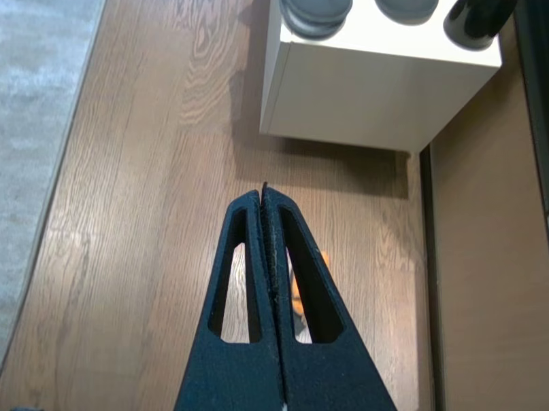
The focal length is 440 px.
Kindly provide the distance between the spot at pixel x=113, y=221 and the spot at pixel x=418, y=166. Use metres. Use a full sentence.
Answer: Going straight from the spot at pixel x=113, y=221 to the spot at pixel x=418, y=166 covers 0.779 m.
Please compare the spot at pixel x=452, y=388 and the spot at pixel x=175, y=93 and say which is nearer to the camera. Use a full sentence.
Answer: Of the spot at pixel x=452, y=388 and the spot at pixel x=175, y=93, the one in front from the camera's view is the spot at pixel x=452, y=388.
I need the actual distance from the spot at pixel x=331, y=19 to the spot at pixel x=175, y=93, not the on-screen one. Use metres. Use a full sentence.
Answer: The distance from the spot at pixel x=331, y=19 to the spot at pixel x=175, y=93 is 0.546 m.
What's the range from the camera to the spot at pixel x=331, y=19, in metres? Use a full sentence.
Answer: The spot at pixel x=331, y=19 lies at roughly 0.733 m from the camera.
Compare the depth of the spot at pixel x=363, y=176 and the spot at pixel x=118, y=379; which is closer to the camera? Use a full sentence.
Answer: Comparing the spot at pixel x=363, y=176 with the spot at pixel x=118, y=379, the nearer to the camera is the spot at pixel x=118, y=379.
Tell me if the spot at pixel x=113, y=221 is nearer to the camera than 0.69 m.
Answer: no
Depth of the spot at pixel x=418, y=166 from the viewer, in metres? Use a full sentence.
Answer: Seen from the camera, the spot at pixel x=418, y=166 lies at a depth of 1.178 m.
